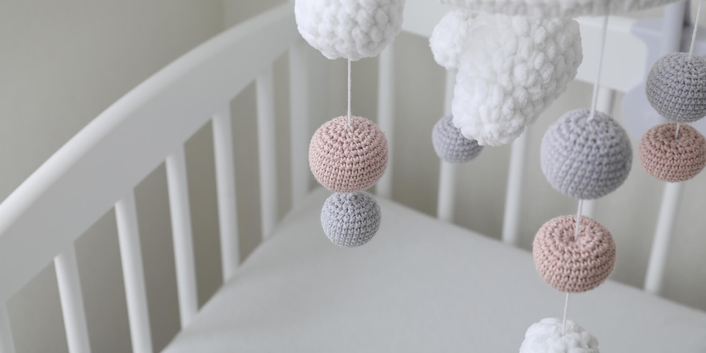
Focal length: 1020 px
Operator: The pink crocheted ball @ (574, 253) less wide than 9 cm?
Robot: Yes.
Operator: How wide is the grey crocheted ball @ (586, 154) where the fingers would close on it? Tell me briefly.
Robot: The span of the grey crocheted ball @ (586, 154) from edge to edge is 4.2 cm.
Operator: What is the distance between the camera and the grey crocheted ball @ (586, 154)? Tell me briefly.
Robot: The grey crocheted ball @ (586, 154) has a depth from the camera of 48.5 cm.
